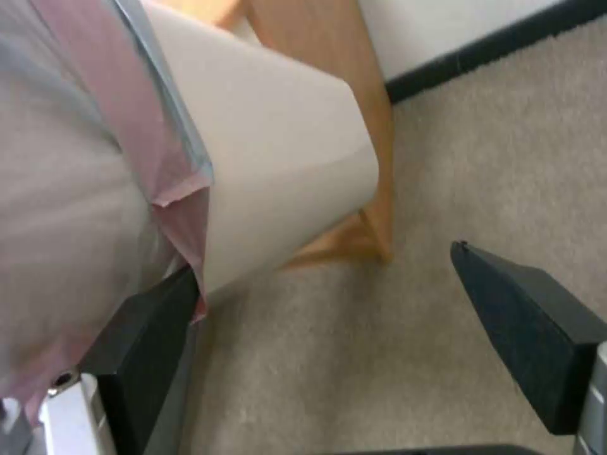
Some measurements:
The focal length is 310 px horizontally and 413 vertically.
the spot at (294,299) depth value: 68.7 centimeters
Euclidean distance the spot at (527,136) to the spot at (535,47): 16.7 centimeters
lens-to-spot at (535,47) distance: 61.9 centimeters
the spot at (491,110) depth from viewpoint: 62.3 centimeters
